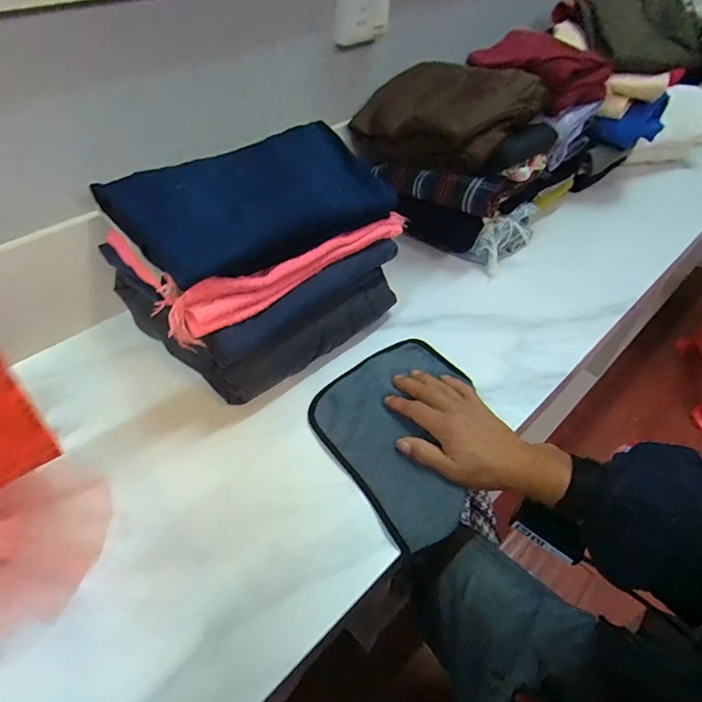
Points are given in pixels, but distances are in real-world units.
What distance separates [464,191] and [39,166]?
1.757ft

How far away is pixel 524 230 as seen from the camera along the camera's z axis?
0.709 meters

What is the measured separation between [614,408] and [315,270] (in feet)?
4.479

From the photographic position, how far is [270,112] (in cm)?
63.4

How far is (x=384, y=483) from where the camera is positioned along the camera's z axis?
46.1 cm

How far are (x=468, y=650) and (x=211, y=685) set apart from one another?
0.353 metres

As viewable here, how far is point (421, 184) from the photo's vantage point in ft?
2.233

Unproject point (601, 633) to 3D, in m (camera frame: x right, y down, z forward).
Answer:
(0.296, 0.334, 0.525)

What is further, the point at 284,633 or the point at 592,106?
the point at 592,106

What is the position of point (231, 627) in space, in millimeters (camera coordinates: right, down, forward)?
(-102, 235, 378)

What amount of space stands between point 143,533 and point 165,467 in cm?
7.0

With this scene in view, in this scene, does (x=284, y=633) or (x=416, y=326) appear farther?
(x=416, y=326)

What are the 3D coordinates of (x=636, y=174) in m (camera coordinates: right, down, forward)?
(0.608, -0.375, 0.945)

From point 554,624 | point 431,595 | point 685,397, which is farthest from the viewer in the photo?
point 685,397

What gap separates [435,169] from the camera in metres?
0.672

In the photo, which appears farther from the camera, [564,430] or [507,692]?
[564,430]

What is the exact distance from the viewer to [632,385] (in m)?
1.472

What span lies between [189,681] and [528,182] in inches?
28.83

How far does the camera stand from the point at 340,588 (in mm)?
403

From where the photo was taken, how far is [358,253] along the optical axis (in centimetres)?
54.0

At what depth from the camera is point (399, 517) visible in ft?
1.432

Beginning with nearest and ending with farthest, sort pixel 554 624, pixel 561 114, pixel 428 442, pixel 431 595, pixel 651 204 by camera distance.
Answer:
pixel 428 442
pixel 554 624
pixel 431 595
pixel 561 114
pixel 651 204

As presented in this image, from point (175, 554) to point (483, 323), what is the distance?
1.552ft
